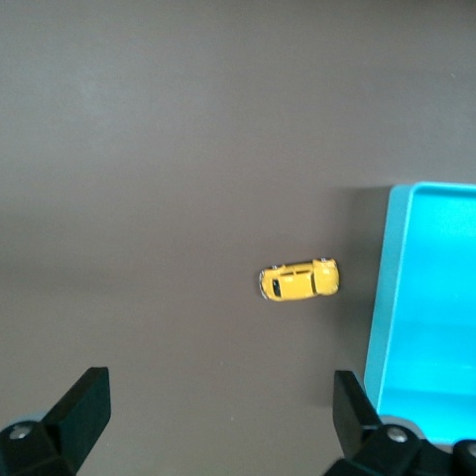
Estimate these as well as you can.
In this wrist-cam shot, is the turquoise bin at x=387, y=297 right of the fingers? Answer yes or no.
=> Yes
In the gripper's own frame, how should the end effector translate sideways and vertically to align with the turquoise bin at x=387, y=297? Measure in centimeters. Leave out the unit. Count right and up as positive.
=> [+18.0, -4.6]
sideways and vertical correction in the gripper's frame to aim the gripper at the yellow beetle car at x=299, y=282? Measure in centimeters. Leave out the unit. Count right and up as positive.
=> [+8.0, -3.6]
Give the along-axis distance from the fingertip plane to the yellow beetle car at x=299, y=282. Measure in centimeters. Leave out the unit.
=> 34.2
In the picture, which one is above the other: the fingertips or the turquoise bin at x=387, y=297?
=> The turquoise bin at x=387, y=297
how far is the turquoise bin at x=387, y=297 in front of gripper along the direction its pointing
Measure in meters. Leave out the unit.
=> 0.297
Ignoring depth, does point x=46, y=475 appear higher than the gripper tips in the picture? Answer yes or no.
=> No
